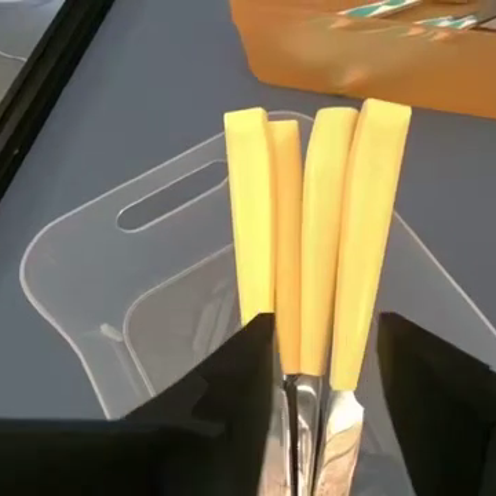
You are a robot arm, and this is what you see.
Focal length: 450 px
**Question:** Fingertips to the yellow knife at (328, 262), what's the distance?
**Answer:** Distance from the claw tips to the yellow knife at (328, 262) is estimated at 0.067 m.

